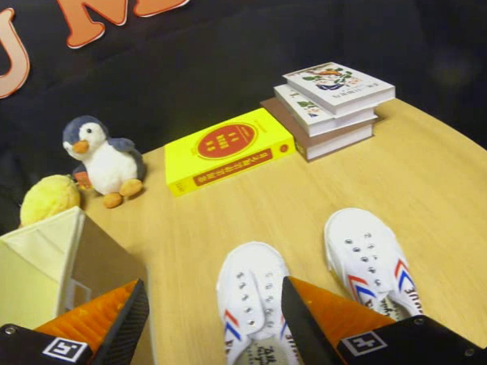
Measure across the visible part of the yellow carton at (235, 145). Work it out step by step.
Real size ≈ 27.4 cm
Edges: (166, 172), (283, 127)
Size in the image = √((283 - 166)² + (172 - 127)²) = 125 px
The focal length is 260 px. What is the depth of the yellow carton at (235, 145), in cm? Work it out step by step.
Distance from the camera = focal length · real size / size in the image = 260 · 27.4 / 125 = 57.0 cm
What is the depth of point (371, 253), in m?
0.246
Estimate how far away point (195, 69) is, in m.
0.707
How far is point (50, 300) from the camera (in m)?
0.367
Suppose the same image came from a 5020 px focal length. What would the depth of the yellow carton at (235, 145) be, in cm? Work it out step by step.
Distance from the camera = focal length · real size / size in the image = 5020 · 27.4 / 125 = 1100.4 cm
